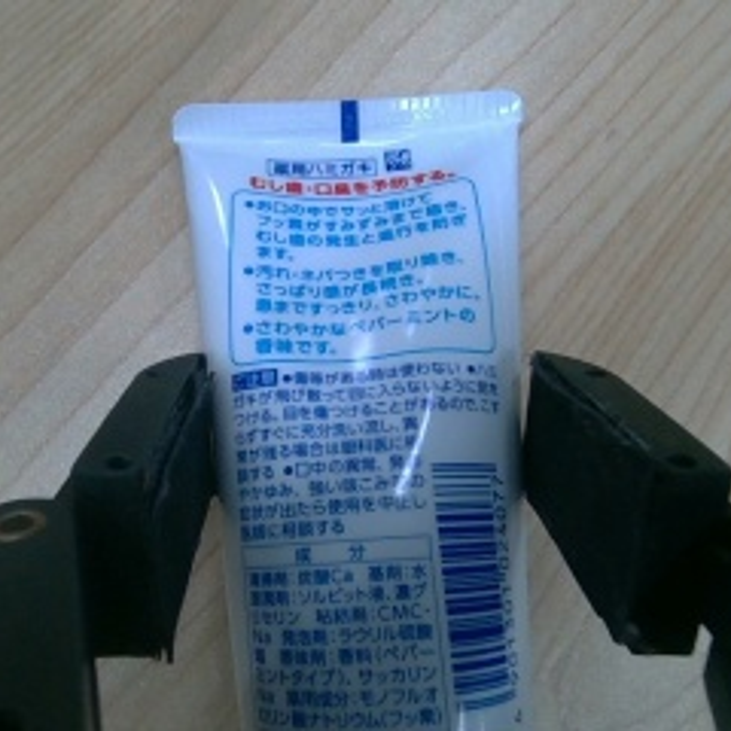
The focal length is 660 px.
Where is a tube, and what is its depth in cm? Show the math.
Location: (367, 412)
Edge pixels: (216, 415), (517, 410)
Apparent span = sqrt((517 - 216)^2 + (415 - 410)^2) = 301 px
Physical span ≈ 3.9 cm
Distance from the camera = focal length * physical span / apparent span = 660 * 3.9 / 301 = 8.6 cm
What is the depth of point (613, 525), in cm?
7.5
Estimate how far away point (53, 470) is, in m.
0.118
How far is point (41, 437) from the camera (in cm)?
11.9
